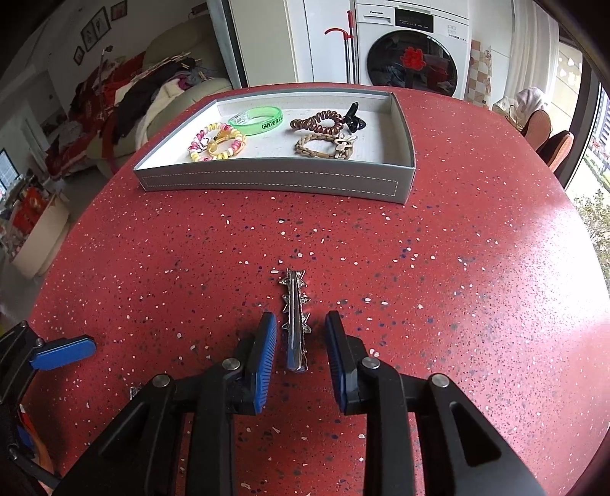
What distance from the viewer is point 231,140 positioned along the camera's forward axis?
0.26 m

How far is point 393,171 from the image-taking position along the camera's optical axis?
0.489 ft

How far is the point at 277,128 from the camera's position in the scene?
26.6 centimetres

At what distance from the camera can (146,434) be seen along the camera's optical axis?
0.04m

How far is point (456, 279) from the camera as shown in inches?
5.21

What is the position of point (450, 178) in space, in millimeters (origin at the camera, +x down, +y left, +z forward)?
(-82, -152, 189)

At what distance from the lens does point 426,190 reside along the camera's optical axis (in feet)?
0.60

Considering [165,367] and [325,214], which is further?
[325,214]

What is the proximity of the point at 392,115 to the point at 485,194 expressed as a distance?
0.17m

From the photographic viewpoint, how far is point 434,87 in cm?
160.3

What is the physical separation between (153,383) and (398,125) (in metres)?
0.30

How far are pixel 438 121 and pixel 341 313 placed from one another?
13.39 inches

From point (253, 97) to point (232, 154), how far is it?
161 mm

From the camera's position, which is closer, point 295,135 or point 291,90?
point 295,135

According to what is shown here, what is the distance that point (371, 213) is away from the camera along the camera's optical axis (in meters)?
0.17

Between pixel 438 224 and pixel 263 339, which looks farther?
pixel 438 224

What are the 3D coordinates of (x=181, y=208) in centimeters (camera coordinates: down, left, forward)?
(-5.1, 11.5, 20.6)

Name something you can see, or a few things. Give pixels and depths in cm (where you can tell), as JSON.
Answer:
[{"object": "tan braided bracelet", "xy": [324, 149]}, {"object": "pink-and-yellow beaded bracelet", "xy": [217, 143]}, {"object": "brown coil hair tie", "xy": [318, 122]}, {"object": "green bangle", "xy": [257, 118]}, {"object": "grey tray", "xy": [275, 181], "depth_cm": 18.7}]
